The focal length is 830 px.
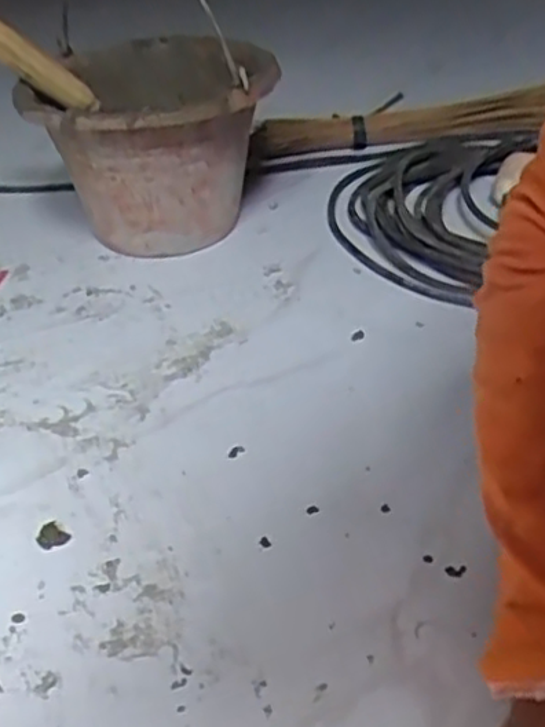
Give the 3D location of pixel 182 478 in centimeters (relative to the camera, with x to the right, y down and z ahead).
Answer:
(-6.4, 8.2, 59.1)

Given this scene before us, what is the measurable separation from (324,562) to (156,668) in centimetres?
12.2

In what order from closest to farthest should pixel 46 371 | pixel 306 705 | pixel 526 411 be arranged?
pixel 526 411, pixel 306 705, pixel 46 371

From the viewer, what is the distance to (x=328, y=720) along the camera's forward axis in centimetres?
43.3

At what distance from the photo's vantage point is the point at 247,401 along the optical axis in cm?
64.9

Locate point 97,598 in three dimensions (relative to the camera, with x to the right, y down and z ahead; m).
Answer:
(-0.108, 0.144, 0.505)

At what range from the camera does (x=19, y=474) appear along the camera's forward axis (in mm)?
602

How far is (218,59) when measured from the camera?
95.5cm

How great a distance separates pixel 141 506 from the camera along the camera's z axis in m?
0.57

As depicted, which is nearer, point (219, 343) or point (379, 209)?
point (219, 343)

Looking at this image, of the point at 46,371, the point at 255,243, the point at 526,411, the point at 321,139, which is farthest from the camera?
the point at 321,139

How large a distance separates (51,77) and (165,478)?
46.3 cm

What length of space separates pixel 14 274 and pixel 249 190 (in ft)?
0.94

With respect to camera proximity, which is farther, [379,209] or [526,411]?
[379,209]

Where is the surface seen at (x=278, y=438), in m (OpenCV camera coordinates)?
(0.004, 0.055, 0.613)

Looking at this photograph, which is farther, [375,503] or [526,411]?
[375,503]

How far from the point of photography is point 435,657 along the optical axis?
0.46 metres

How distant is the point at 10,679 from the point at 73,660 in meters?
0.04

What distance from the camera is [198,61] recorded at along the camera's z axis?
92.2 cm

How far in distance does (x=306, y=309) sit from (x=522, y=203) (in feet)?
1.33

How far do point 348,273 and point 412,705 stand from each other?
18.41 inches

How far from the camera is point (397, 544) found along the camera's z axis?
0.53m

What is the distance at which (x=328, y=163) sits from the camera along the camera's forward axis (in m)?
1.04
